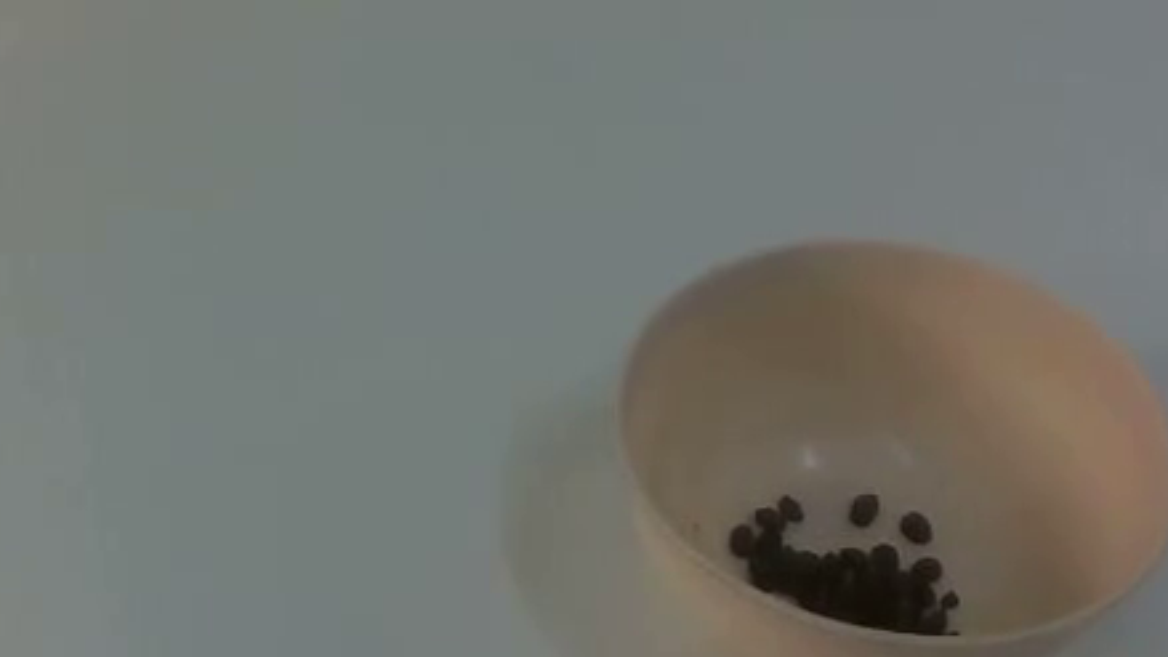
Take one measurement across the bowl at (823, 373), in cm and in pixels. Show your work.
Physical size ≈ 14.6 cm
Edge pixels: (640, 519), (1163, 407)
Apparent size = √((1163 - 640)² + (519 - 407)²) = 535 px
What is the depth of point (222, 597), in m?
0.49
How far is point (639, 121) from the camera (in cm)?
63.4
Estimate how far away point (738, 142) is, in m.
0.62
